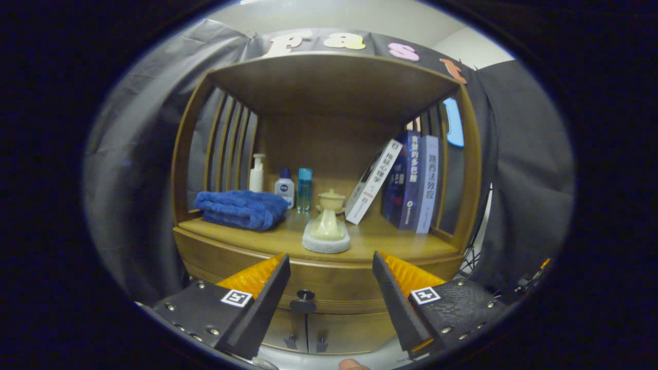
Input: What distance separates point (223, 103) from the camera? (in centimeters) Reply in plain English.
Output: Approximately 29.2 centimetres.
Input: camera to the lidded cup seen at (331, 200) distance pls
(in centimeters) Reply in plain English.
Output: Somewhere near 44.6 centimetres.
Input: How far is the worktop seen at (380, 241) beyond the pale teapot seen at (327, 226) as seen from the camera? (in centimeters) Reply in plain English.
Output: I'd say 4.5 centimetres.
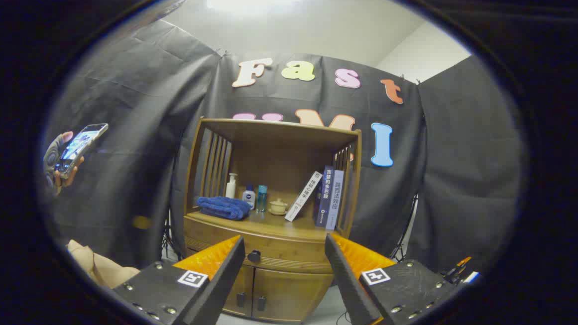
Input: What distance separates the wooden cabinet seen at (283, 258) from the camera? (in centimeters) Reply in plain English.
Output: Approximately 40.4 centimetres.
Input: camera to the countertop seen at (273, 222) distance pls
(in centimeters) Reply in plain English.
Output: Somewhere near 55.8 centimetres.
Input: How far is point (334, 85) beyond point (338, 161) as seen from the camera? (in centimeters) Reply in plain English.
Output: I'd say 22.9 centimetres.
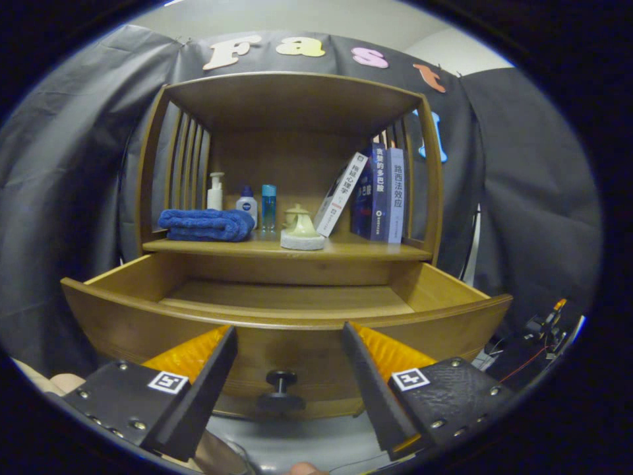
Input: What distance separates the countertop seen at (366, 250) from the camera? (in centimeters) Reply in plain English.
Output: Approximately 36.5 centimetres.
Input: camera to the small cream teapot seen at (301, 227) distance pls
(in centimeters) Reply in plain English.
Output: Somewhere near 34.1 centimetres.
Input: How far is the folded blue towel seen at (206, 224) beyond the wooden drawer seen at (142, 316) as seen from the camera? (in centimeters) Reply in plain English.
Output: I'd say 22.4 centimetres.
